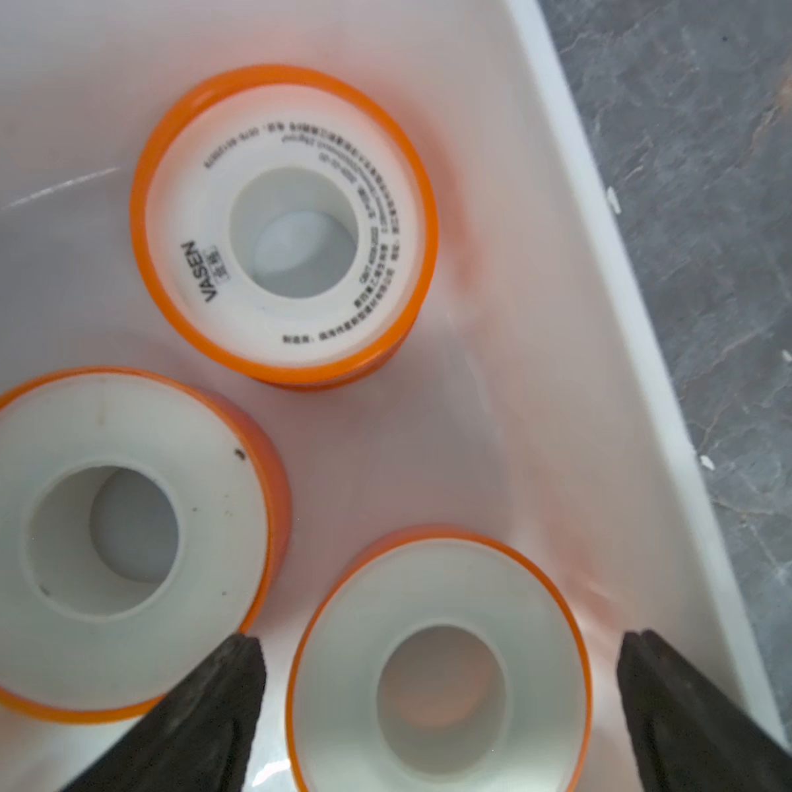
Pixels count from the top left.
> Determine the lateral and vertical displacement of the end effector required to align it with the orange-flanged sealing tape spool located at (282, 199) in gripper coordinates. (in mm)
Left: 41 millimetres, then up: 80 millimetres
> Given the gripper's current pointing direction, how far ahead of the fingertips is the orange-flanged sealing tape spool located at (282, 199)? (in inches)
2.5 inches
